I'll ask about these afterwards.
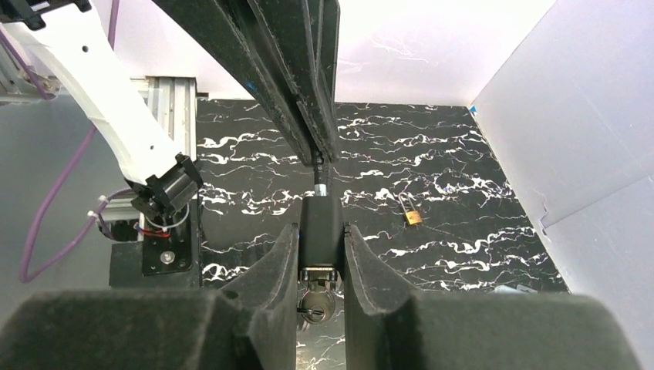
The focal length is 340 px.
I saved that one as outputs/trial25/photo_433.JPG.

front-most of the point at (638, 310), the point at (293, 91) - The point at (293, 91)
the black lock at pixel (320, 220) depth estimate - 13.3 centimeters
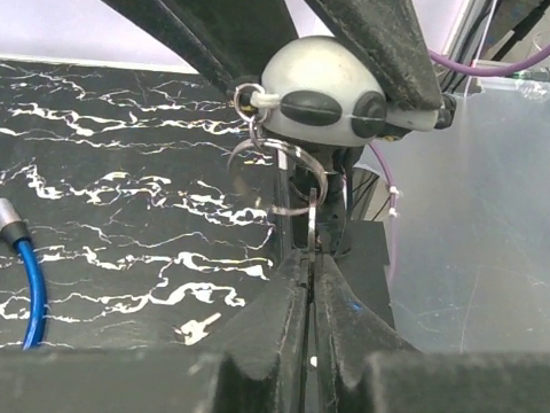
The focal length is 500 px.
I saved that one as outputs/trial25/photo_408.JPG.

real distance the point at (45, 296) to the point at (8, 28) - 46.7 centimeters
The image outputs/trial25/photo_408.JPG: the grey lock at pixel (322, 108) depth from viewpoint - 9.1 centimeters
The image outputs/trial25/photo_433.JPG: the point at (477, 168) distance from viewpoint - 80.3 centimeters
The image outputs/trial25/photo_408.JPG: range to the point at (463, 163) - 70.3 centimeters
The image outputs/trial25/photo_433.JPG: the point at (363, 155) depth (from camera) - 73.0 centimeters
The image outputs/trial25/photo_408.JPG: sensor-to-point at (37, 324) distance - 48.3 centimeters
